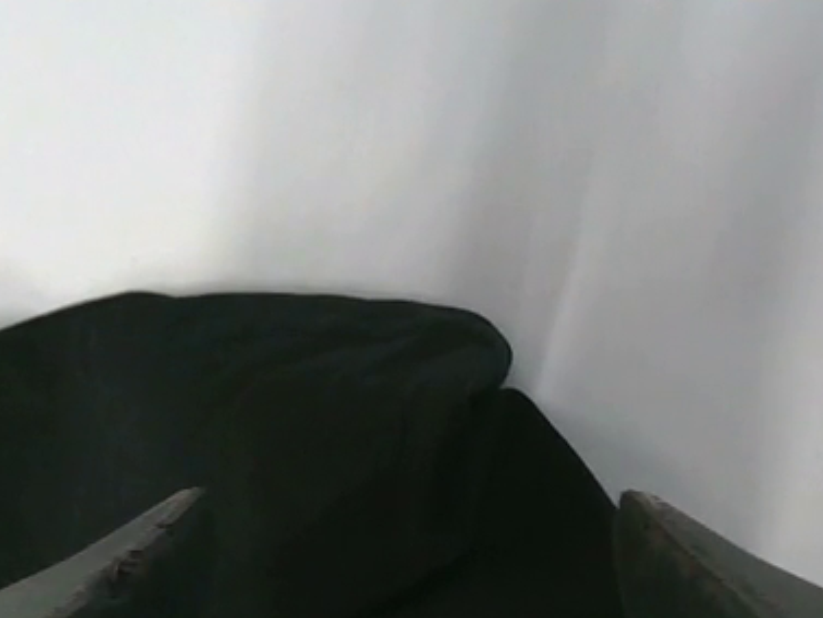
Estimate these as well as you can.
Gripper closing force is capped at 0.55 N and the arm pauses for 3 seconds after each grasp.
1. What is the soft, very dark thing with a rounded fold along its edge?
A piece of dark fabric
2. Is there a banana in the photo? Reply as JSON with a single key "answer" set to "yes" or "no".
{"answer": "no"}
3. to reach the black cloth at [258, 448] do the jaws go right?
No.
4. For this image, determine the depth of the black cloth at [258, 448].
~20.8 centimeters.
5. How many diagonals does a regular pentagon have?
A regular pentagon has five diagonals.
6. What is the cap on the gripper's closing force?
0.55 N
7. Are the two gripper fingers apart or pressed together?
The gripper fingers are apart.
